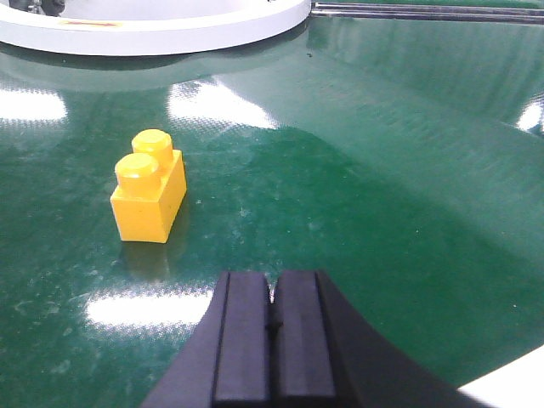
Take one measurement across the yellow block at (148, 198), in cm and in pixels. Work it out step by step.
Actual size: about 7.7 cm
Endpoints: (145, 241), (153, 129)
Size in pixels = sqrt((153 - 145)^2 + (241 - 129)^2) = 112 px
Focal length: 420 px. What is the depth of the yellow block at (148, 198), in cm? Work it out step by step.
Distance = focal length * actual size / size in pixels = 420 * 7.7 / 112 = 28.9 cm
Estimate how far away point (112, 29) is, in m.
0.519
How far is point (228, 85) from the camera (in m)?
0.489
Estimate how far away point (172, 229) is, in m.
0.300
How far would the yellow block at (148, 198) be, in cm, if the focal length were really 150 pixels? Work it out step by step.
Distance = focal length * actual size / size in pixels = 150 * 7.7 / 112 = 10.3 cm
